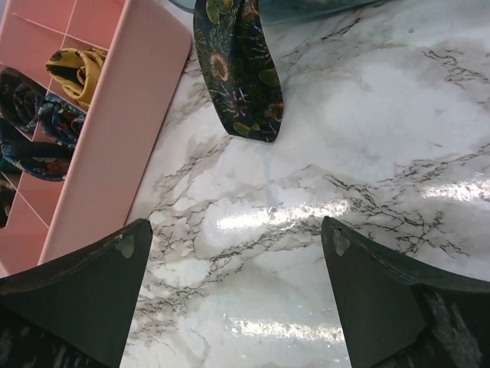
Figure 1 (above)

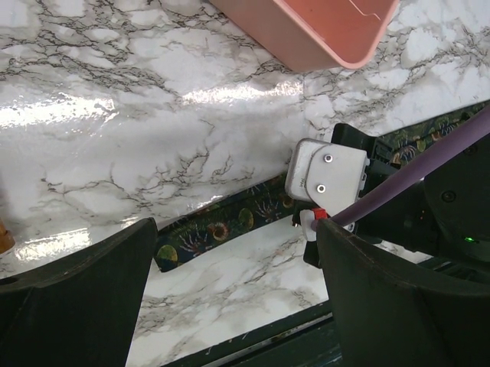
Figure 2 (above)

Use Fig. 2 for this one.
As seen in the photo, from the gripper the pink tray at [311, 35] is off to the right.
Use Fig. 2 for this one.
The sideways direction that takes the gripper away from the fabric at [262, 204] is left.
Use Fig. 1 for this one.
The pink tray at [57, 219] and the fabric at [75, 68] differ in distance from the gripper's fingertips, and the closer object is the pink tray.
